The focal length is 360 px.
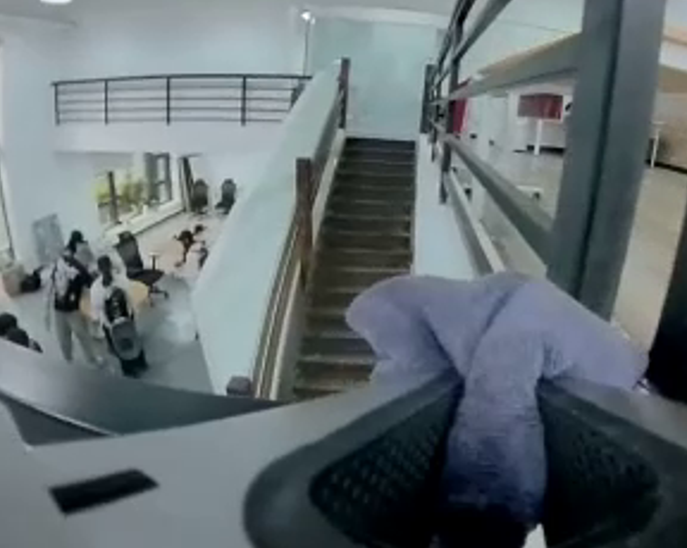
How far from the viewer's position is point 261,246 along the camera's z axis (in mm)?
3535

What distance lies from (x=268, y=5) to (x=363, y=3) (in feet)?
5.778

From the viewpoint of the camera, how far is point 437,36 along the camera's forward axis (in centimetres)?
652.9

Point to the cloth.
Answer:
(490, 346)

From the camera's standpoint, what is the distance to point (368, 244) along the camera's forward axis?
4929mm

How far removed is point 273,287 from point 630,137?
147.51 inches

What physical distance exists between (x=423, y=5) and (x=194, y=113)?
15.151 feet

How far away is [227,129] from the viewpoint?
6.592m

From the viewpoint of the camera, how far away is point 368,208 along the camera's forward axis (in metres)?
5.215

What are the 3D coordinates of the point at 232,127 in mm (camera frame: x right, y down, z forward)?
(-2138, -2550, 6559)

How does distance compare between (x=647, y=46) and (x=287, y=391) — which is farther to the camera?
(x=287, y=391)

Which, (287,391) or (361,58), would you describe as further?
(361,58)

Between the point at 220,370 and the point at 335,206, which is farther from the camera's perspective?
the point at 335,206

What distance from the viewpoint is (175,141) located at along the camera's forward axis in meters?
6.842

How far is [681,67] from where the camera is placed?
1.407 ft

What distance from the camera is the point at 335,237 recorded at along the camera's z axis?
198.36 inches

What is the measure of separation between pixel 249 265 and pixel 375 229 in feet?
7.185

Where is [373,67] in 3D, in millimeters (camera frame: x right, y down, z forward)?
(394, -4359, 7057)
